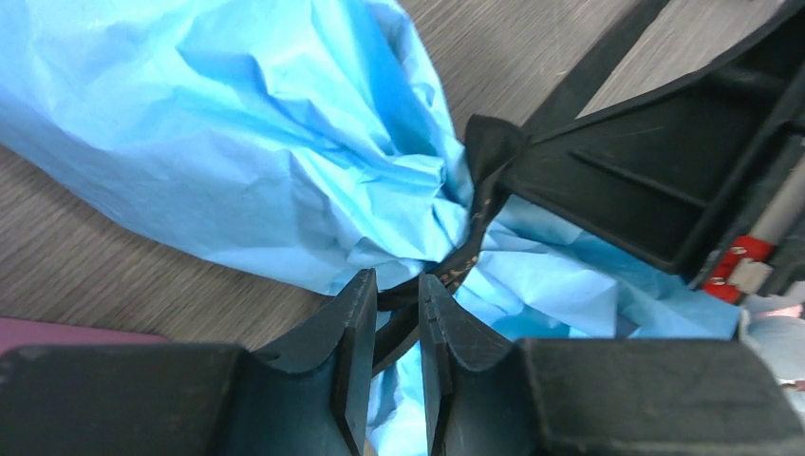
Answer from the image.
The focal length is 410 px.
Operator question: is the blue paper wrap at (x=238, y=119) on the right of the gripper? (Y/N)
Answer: N
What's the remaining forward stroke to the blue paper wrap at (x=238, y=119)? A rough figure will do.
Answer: 3 centimeters
